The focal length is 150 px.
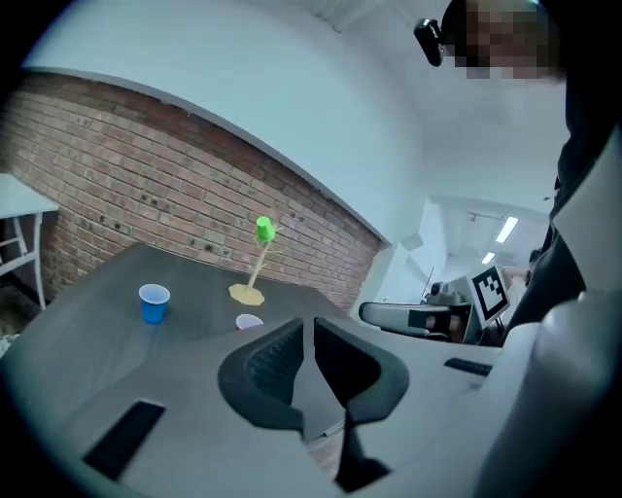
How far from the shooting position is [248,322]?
0.36 metres

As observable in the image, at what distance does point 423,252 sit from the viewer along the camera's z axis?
87.77 inches

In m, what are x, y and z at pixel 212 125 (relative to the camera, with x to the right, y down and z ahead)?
(-0.492, -0.610, 0.543)

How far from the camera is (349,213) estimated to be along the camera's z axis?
120.4 cm

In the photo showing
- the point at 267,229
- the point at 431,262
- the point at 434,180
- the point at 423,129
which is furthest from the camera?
the point at 431,262

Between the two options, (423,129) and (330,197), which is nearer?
(330,197)

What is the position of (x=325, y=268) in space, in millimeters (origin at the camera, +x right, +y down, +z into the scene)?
(129, 191, 1204)

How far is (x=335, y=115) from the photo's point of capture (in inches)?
29.54

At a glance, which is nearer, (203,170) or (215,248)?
(203,170)

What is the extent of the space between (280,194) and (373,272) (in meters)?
1.30

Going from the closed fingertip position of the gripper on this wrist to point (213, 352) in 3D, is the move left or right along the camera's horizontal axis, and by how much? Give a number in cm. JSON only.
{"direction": "left", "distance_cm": 5.4}

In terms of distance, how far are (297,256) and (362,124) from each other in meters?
1.09

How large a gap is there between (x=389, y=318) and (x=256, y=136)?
0.80 m

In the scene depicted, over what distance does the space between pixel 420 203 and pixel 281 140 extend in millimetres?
1562

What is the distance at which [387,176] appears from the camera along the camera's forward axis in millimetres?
1164

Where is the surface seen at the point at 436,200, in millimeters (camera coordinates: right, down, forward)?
(1547, -548, 1423)

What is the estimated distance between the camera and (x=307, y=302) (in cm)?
84.2

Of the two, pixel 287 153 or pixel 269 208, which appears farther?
pixel 269 208

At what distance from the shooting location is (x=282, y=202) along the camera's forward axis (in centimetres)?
87.0

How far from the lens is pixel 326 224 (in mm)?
1094

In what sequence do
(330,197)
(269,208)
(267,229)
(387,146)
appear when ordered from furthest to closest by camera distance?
(387,146), (330,197), (269,208), (267,229)

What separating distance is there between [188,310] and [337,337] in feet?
1.58

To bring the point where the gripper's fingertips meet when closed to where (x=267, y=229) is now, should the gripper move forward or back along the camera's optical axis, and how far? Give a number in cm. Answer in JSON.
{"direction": "forward", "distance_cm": 40.8}

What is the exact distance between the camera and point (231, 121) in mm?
490

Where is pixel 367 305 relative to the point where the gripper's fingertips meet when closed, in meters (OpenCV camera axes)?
(0.064, 0.021, 0.058)

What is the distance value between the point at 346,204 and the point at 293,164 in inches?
17.87

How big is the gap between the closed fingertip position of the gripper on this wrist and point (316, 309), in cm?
74.3
